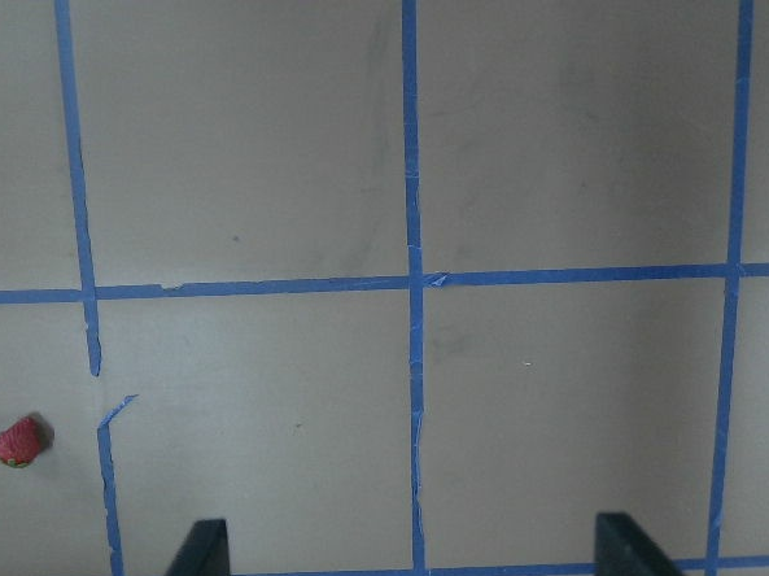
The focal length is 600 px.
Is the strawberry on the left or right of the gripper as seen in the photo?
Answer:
Left
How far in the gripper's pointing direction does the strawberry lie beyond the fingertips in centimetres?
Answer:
27.5 centimeters
